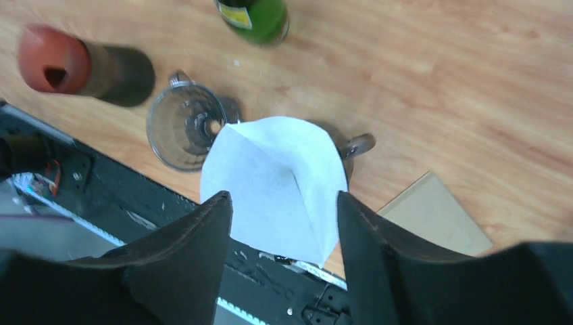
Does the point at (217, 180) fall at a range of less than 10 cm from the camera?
no

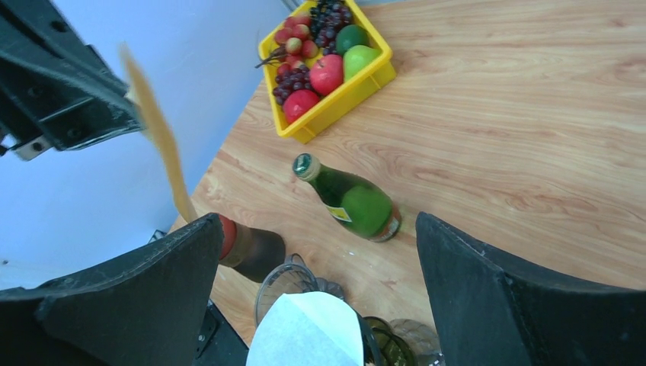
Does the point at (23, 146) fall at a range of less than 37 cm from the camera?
yes

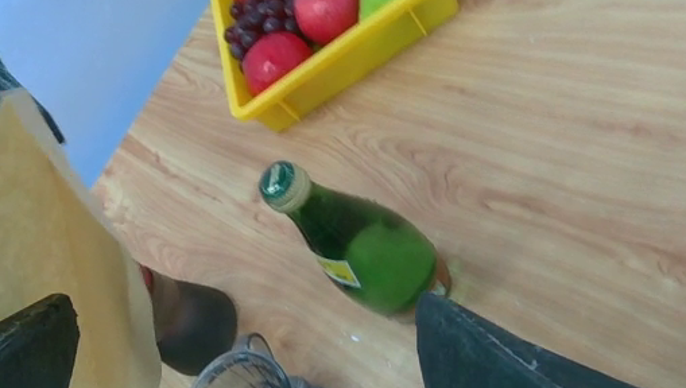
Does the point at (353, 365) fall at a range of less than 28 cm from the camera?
no

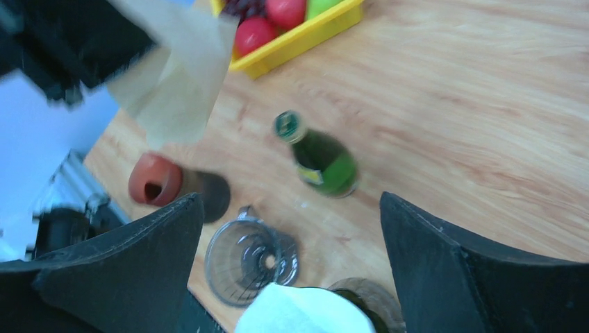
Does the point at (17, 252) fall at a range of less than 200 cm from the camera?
yes

